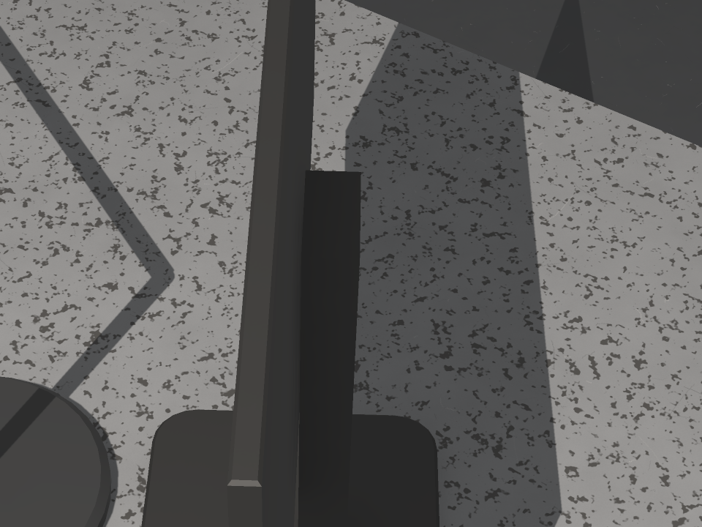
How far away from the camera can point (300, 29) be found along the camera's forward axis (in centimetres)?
60.8

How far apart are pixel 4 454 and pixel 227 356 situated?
15.6 centimetres

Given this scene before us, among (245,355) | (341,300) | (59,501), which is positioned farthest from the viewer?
(59,501)

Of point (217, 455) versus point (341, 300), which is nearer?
point (341, 300)

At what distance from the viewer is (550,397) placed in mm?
990

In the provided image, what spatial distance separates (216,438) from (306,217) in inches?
11.39

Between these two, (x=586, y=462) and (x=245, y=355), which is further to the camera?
(x=586, y=462)

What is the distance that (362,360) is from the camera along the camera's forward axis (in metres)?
1.007

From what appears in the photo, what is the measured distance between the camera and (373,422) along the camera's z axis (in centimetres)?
95.9

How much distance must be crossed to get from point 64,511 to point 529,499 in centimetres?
27.0

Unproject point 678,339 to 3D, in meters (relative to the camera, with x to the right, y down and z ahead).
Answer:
(0.212, 0.049, 1.028)

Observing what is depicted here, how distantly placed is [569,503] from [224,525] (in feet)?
0.666

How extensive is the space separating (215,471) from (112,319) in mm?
148

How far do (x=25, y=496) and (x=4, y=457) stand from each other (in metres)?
0.032

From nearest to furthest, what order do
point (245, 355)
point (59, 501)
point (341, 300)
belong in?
point (245, 355)
point (341, 300)
point (59, 501)

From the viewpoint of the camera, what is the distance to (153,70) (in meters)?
1.206

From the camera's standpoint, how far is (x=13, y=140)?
3.755 feet

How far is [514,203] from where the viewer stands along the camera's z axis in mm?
1114

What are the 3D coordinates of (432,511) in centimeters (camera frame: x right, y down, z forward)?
(4.7, 14.3, 91.4)

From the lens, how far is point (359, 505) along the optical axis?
3.005 feet

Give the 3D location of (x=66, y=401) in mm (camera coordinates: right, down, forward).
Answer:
(-171, 83, 956)

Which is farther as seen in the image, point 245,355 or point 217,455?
point 217,455

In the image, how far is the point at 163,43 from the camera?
4.034ft
